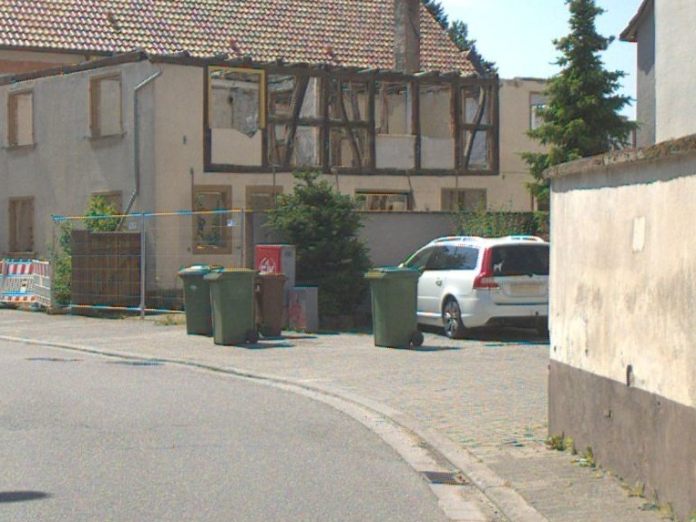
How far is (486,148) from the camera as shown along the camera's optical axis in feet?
125

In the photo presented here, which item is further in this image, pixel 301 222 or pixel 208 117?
pixel 208 117

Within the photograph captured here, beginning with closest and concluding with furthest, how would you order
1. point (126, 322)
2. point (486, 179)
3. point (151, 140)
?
point (126, 322)
point (151, 140)
point (486, 179)

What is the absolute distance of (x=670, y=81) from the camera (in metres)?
11.3

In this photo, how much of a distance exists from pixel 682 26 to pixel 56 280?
76.1 ft

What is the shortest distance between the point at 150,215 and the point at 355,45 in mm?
19515

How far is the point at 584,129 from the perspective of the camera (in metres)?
27.7

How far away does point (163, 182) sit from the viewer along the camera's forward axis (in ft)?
104

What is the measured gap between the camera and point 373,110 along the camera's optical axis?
3923 centimetres

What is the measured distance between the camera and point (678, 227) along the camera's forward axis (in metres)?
8.22

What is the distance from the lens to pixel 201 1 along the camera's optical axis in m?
48.1

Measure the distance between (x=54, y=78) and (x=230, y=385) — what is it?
67.6 ft

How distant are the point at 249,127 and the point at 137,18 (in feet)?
34.8

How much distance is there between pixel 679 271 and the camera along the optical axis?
8156 mm

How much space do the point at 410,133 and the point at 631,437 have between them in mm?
27675

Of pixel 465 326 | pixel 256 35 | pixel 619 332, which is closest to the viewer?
pixel 619 332

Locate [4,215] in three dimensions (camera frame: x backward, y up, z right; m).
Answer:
(-37.02, 1.09, -8.75)

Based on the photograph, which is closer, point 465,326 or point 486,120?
point 465,326

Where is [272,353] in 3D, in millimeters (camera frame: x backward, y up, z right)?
(-20360, -1210, -1047)

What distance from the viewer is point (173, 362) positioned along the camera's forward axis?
19.7 metres

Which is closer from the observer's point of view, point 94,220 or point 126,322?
point 126,322

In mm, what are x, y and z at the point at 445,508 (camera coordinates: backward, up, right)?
(-8615, -1371, 566)

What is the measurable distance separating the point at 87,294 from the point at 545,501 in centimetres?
2300
